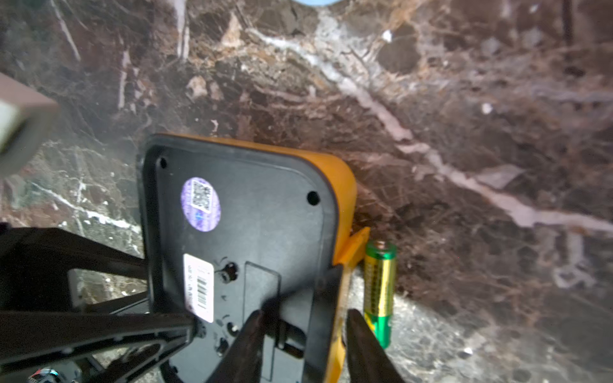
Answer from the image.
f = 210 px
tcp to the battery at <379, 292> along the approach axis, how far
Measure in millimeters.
6
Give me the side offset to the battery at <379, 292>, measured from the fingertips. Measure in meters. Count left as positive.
-0.034
